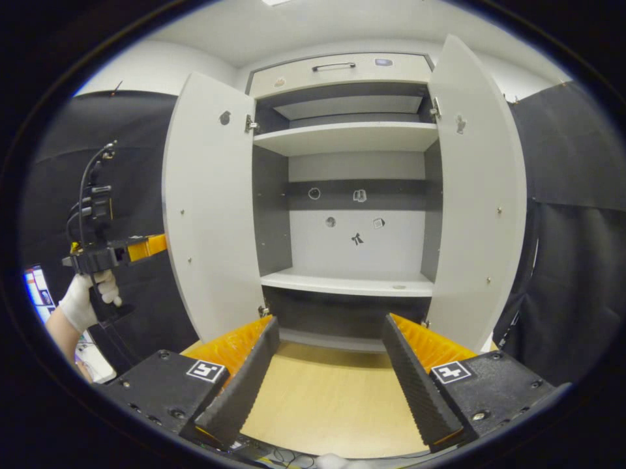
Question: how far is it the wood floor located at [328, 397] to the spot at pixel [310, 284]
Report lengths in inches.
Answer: Estimated: 17.7 inches.

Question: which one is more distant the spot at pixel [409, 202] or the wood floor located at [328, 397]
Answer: I'd go with the spot at pixel [409, 202].

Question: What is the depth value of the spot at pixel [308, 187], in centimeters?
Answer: Approximately 78.9 centimeters.

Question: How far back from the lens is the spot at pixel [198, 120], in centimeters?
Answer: Roughly 30.0 centimeters from the viewpoint.

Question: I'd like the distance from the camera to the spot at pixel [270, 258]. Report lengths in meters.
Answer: About 0.678 meters from the camera.

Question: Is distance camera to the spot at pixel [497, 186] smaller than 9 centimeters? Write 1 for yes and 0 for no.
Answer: 0

